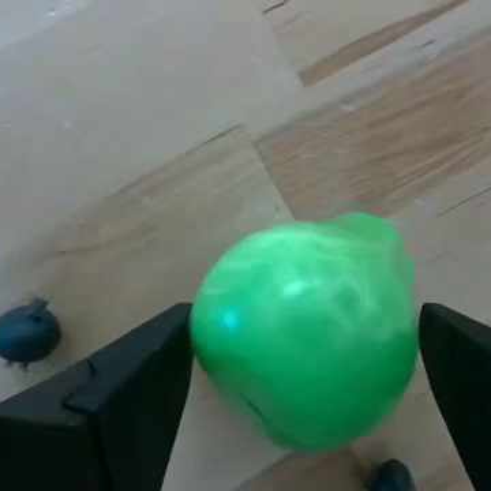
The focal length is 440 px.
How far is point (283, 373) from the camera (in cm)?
9.2
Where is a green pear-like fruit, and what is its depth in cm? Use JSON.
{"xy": [306, 328], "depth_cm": 9.1}
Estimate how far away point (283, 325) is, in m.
0.091
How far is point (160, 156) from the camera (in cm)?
11.9
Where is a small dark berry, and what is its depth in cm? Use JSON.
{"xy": [23, 332], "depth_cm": 10.5}
